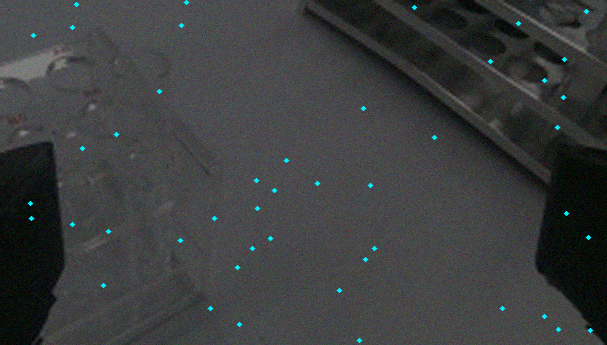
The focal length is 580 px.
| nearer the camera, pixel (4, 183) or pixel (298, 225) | pixel (4, 183) |
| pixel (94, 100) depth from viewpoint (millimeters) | 180 |
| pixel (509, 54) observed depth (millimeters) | 288 |
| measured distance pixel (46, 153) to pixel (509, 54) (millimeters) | 248 |
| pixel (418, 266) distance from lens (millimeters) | 252 |
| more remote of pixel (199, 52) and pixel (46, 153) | pixel (199, 52) |
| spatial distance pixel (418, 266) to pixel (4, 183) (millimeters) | 199 |
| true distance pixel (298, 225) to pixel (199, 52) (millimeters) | 123 |
